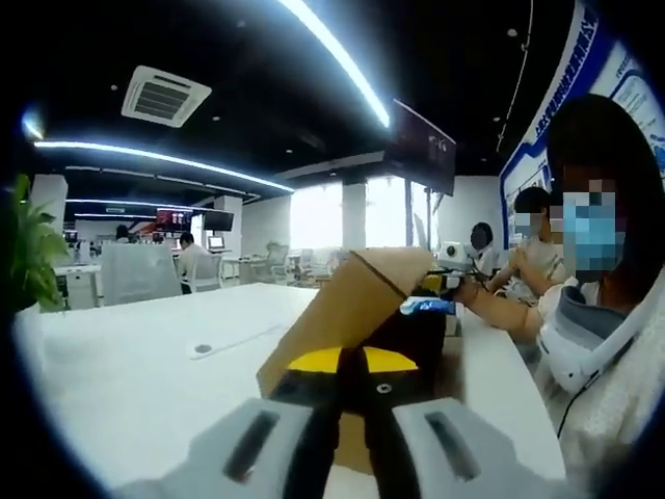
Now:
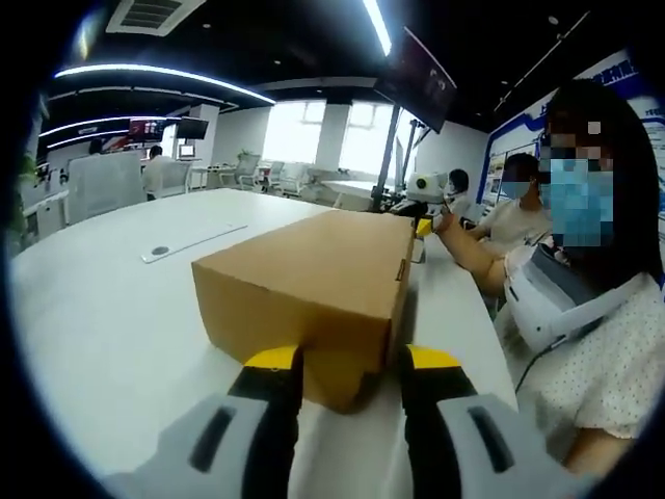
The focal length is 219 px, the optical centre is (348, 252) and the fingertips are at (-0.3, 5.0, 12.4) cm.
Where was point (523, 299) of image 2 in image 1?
[553, 351]
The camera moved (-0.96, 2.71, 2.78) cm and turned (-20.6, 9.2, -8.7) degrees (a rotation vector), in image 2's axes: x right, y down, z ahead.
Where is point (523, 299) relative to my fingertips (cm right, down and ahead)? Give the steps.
In image 1: (553, 351)
Lens distortion: too large to triangulate
Depth by eye ~ 21.8 cm
Right of the camera ~ 23.3 cm
Down from the camera ~ 6.3 cm
Offset = (right, down, depth) - fingertips = (23.3, 6.3, 21.8) - (-0.3, 5.0, 12.4) = (23.6, 1.3, 9.4) cm
Would closing now pinch that exact spot? no
